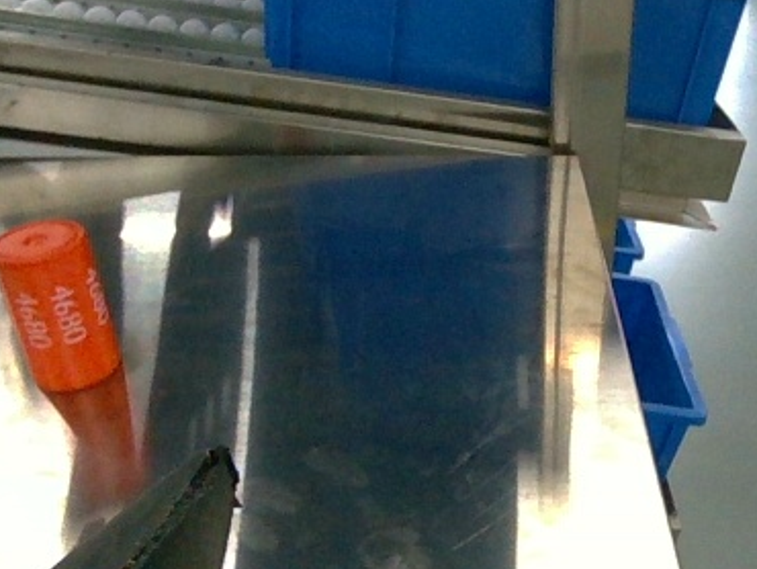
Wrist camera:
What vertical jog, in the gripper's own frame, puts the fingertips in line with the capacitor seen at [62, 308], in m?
It's 0.153 m down.

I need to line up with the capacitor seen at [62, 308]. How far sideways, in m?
0.234 m to the left, roughly.

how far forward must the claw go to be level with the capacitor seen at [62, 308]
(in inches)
About 11.0 in, forward only.

